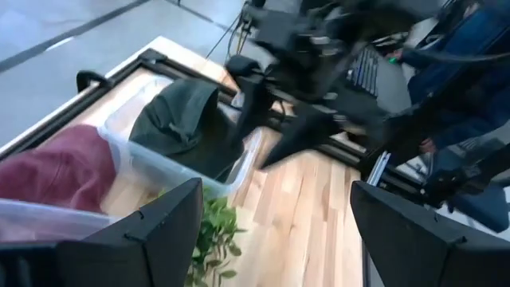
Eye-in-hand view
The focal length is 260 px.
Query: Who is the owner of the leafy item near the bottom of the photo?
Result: The photo cannot show that.
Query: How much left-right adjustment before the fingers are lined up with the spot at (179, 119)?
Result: 0.155 metres left.
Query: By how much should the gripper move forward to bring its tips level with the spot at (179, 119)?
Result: Roughly 0.367 metres.
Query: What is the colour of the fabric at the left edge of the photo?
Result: The fabric at the left edge is a dark pink or maroon colour.
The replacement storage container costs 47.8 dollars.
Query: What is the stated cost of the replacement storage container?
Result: The stated cost of the replacement storage container is 47.8 dollars.
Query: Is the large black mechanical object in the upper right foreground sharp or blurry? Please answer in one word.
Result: Blurry
